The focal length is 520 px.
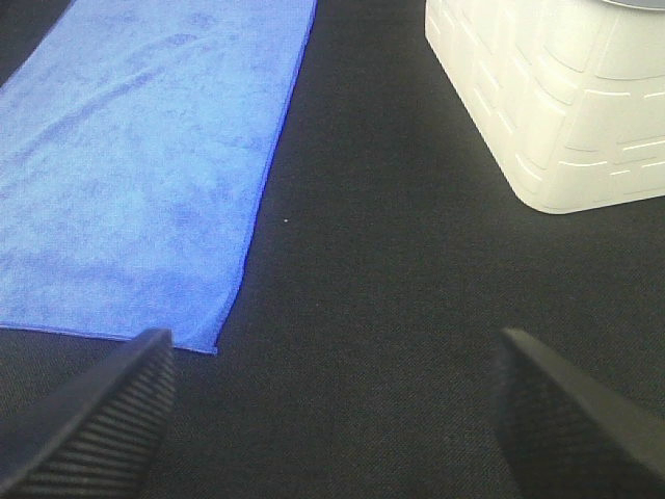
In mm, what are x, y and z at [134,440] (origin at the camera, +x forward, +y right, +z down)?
(97, -37, 39)

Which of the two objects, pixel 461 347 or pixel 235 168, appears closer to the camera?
pixel 461 347

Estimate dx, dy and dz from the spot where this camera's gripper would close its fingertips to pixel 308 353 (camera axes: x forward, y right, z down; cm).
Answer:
(25.8, -1.8, 5.8)

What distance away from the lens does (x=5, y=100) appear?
0.575 meters

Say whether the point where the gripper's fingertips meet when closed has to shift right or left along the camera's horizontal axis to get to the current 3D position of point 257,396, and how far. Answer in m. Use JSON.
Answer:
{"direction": "left", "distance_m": 0.052}

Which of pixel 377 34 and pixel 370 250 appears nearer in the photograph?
pixel 370 250

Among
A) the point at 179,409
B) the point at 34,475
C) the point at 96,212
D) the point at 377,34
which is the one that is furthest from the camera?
the point at 377,34

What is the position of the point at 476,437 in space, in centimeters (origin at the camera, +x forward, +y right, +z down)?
(33.8, 9.3, 13.3)

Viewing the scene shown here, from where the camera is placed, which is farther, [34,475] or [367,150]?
[367,150]

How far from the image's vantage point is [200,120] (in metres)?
0.542

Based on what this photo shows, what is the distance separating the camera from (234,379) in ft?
1.211

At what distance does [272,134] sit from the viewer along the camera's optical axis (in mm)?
527

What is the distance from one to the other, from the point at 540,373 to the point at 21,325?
16.40 inches

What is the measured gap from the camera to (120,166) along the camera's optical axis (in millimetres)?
505

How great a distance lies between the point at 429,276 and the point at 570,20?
20.2 cm

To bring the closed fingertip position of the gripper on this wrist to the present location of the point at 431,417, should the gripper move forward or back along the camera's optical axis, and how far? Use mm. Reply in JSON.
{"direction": "forward", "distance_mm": 226}

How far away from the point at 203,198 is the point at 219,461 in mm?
232

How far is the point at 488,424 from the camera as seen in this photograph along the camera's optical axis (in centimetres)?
34.2

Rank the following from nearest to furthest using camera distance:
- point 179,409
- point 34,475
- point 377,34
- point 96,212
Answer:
1. point 34,475
2. point 179,409
3. point 96,212
4. point 377,34

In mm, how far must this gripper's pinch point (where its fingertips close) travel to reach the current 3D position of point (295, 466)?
243

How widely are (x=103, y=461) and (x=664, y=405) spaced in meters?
0.373

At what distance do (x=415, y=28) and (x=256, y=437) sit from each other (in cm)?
50.5

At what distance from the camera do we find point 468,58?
0.493 metres

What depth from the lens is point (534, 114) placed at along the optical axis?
38.9 centimetres

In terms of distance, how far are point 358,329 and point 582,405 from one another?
12.16 inches

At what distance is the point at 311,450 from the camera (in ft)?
1.106

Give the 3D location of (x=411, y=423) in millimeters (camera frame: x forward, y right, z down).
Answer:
(345, 52, 127)
